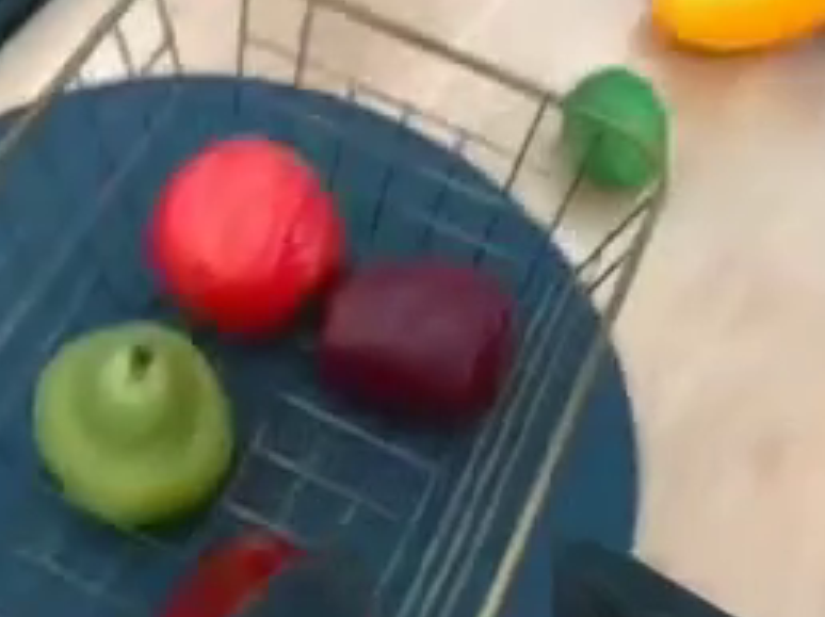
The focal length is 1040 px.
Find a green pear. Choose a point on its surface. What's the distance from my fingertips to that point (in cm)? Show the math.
Where the fingertips would meet: at (475, 574), depth ≈ 11.0 cm
Green pear: at (132, 401), depth ≈ 38.4 cm
Forward = object depth − fingertip depth = 38.4 − 11.0 = 27.4 cm
Right of the fingertips ≈ -10.1 cm
Down from the fingertips ≈ -1.6 cm
Distance = √(forward² + right² + down²) = √(27.4² + (-10.1)² + (-1.6)²) = 29.2 cm
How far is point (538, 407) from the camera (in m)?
0.472
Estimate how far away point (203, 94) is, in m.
0.518
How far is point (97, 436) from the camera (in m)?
0.393
